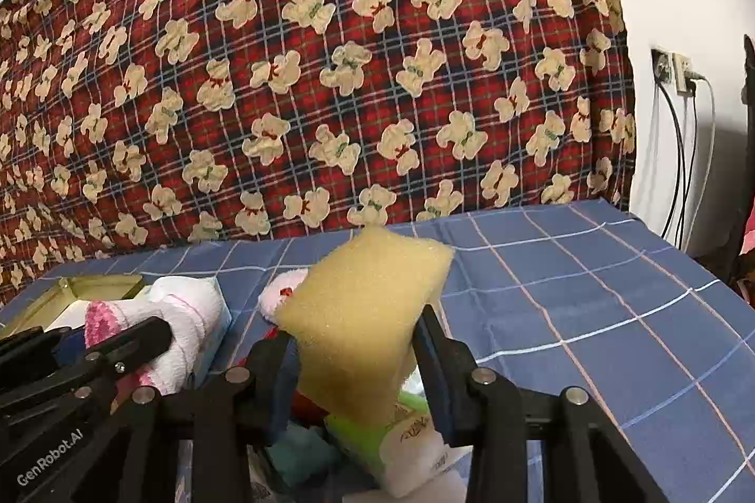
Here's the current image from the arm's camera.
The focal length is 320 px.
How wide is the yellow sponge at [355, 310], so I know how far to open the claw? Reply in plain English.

The breadth of the yellow sponge at [355, 310] is about 4.1 centimetres.

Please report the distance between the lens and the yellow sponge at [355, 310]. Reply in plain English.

The camera's distance to the yellow sponge at [355, 310] comes out to 9.5 centimetres.

